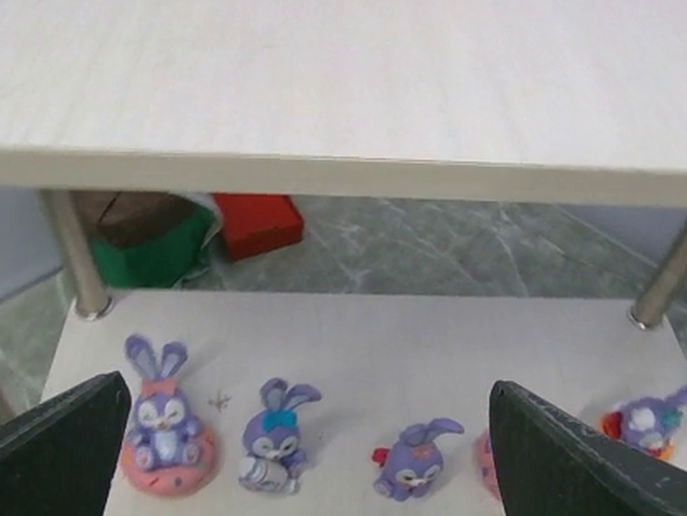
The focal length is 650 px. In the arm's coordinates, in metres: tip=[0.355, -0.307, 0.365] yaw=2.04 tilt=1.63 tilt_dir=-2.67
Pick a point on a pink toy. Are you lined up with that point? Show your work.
Pink toy: pixel (170, 450)
Spot straight below the gripper: (305, 392)
Gap right in the picture ≈ -0.088 m
Gap up in the picture ≈ 0.131 m (measured in the arm's xy plane; from this camera angle, the point appears below the landing spot)
Picture right, in the arm's axes = (cos(yaw), sin(yaw)) = (cos(2.04), sin(2.04)) = (-0.452, 0.892)
Picture up, in the arm's axes = (-sin(yaw), cos(yaw)) = (-0.892, -0.452)
Move = gap right × picture right + gap up × picture up = -0.088 × (-0.452, 0.892) + 0.131 × (-0.892, -0.452) = (-0.077, -0.138) m
Goal = tip + move = (0.355, -0.307) + (-0.077, -0.138) = (0.278, -0.445) m
Distance to move = √((-0.077)² + (-0.138)²) = 0.158 m
Lined up (within 0.02 m)? 0.158 ≥ 0.02, so no
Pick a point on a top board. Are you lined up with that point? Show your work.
Top board: pixel (48, 51)
Spot straight below the gripper: (305, 392)
Gap right in the picture ≈ -0.102 m
Gap up in the picture ≈ 0.145 m
Picture right, in the arm's axes = (cos(yaw), sin(yaw)) = (cos(2.04), sin(2.04)) = (-0.452, 0.892)
Picture up, in the arm's axes = (-sin(yaw), cos(yaw)) = (-0.892, -0.452)
Move = gap right × picture right + gap up × picture up = -0.102 × (-0.452, 0.892) + 0.145 × (-0.892, -0.452) = (-0.083, -0.157) m
Goal = tip + move = (0.355, -0.307) + (-0.083, -0.157) = (0.272, -0.464) m
Distance to move = √((-0.083)² + (-0.157)²) = 0.178 m
Lined up (within 0.02 m)? 0.178 ≥ 0.02, so no
